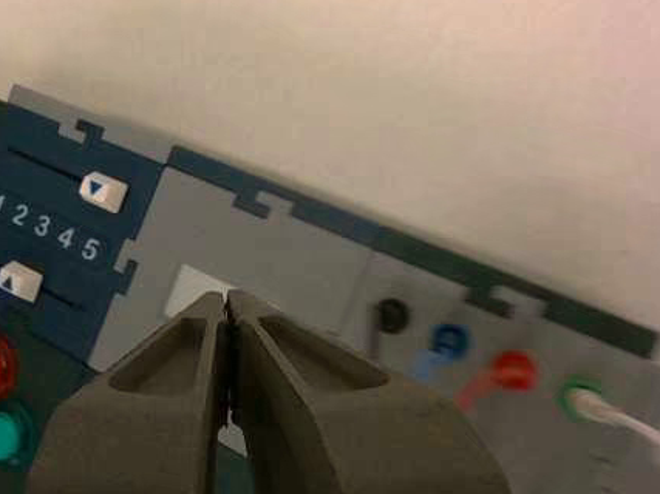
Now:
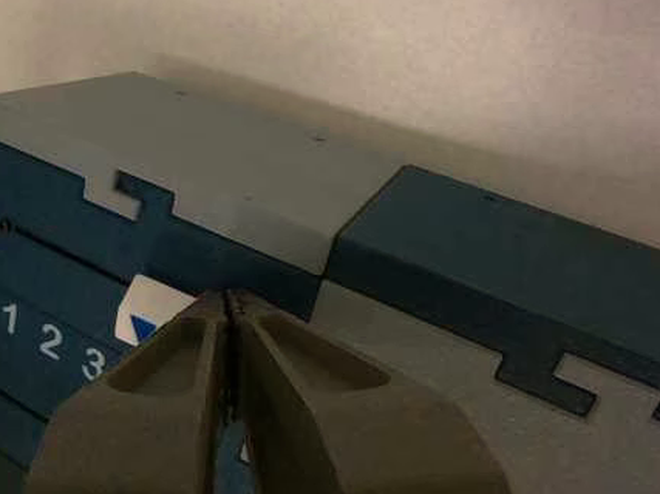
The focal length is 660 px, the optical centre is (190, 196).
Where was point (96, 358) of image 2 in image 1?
[45, 221]
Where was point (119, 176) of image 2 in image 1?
[79, 122]
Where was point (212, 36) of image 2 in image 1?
[137, 101]
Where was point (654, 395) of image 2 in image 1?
[291, 204]
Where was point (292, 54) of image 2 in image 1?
[179, 113]
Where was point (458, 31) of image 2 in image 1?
[262, 105]
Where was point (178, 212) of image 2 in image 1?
[105, 138]
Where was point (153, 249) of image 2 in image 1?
[88, 157]
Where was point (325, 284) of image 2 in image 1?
[167, 167]
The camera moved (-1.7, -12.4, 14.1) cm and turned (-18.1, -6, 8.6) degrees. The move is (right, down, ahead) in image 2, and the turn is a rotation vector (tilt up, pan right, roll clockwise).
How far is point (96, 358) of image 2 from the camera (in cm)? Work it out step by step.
Same point in image 1: (45, 221)
Lens distortion: small
With the camera's turn undone = (45, 221) rotated by (18.1, 6, -8.6) degrees = (102, 27)
Shift in y = 27 - 358 = -331 px
Pixels from centre = 27 - 196 = -169 px
Depth = (focal length * move down - pixels from centre * move ahead) / shift = (660 * (-12.4) - (-169) * 14.1) / (-331) = (-8184 - (-2382.9)) / (-331) = -5801.1 / (-331) = 17.5 cm
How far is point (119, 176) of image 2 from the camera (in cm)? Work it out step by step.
Same point in image 1: (79, 122)
Lens distortion: small
With the camera's turn undone = (79, 122) rotated by (18.1, 6, -8.6) degrees = (116, -87)
Shift in y = -87 - 176 = -263 px
Pixels from centre = -87 - 196 = -283 px
Depth = (focal length * move down - pixels from centre * move ahead) / shift = (660 * (-12.4) - (-283) * 14.1) / (-263) = (-8184 - (-3990.3)) / (-263) = -4193.7 / (-263) = 15.9 cm
